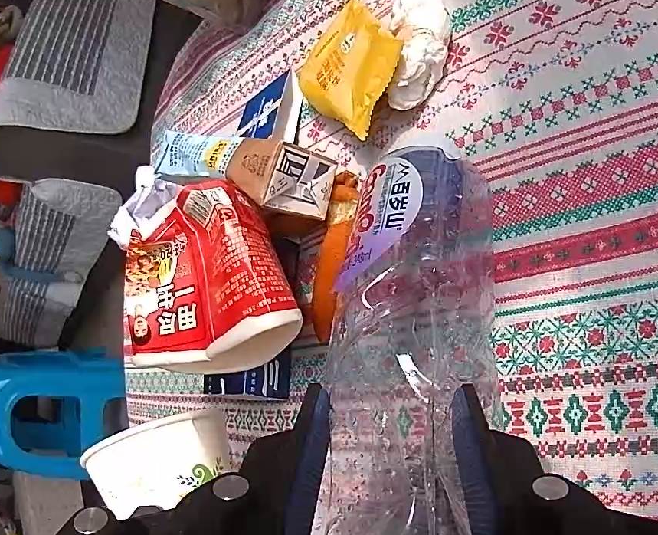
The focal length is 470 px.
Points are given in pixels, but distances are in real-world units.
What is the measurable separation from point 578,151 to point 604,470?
0.134 metres

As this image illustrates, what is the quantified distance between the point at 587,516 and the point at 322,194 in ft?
0.703

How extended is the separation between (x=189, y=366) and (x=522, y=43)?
0.249 meters

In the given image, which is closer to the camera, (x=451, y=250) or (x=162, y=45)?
(x=451, y=250)

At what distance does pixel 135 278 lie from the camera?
0.914 ft

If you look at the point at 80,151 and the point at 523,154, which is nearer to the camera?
the point at 523,154

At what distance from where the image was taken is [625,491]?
140 millimetres

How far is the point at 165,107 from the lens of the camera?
560 mm

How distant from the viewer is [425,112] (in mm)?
247

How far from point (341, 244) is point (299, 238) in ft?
0.170

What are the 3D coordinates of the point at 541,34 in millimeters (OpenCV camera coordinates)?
(102, -118, 198)

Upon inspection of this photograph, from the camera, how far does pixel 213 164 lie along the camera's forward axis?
243 millimetres

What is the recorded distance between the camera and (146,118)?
0.925m

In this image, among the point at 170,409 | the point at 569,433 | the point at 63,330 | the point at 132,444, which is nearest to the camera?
the point at 569,433

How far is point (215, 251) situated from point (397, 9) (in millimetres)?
166

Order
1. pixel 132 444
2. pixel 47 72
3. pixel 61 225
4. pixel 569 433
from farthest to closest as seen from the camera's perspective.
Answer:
pixel 61 225
pixel 47 72
pixel 132 444
pixel 569 433

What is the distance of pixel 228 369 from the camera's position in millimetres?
261

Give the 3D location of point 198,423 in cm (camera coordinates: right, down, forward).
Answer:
(-6.1, 7.0, 20.2)

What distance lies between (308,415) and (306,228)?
0.610 feet

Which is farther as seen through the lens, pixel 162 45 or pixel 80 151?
pixel 162 45

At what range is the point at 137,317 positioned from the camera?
274 mm

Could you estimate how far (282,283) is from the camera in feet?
0.697

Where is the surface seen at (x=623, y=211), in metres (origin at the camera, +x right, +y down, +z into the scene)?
(0.117, -0.024, 0.161)
